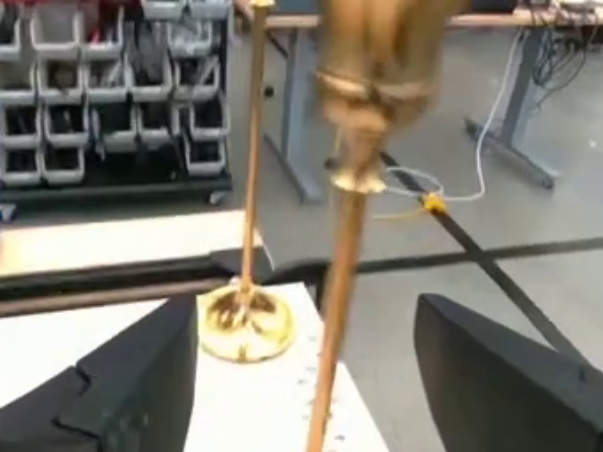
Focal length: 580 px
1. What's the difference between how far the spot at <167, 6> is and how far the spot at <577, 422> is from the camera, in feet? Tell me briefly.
Close to 6.0 ft.
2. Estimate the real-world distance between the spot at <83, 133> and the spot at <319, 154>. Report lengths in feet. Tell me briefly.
Looks like 3.9 ft.
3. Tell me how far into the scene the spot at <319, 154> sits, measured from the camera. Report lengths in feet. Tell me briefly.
Roughly 9.3 ft.
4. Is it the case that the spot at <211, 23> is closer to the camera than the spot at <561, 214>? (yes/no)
Yes
